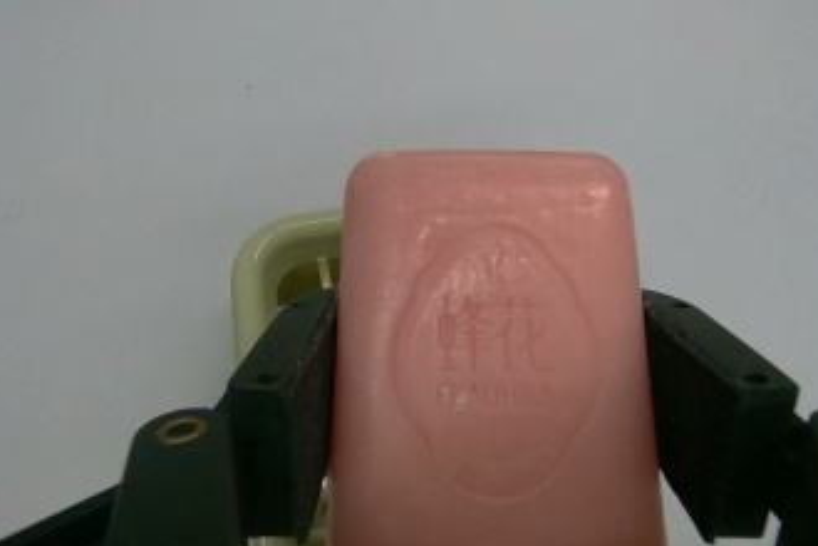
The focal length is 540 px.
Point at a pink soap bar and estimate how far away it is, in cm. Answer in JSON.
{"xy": [496, 477], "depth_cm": 7.0}
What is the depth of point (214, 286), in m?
0.18
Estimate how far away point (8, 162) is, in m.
0.20
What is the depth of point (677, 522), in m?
0.16
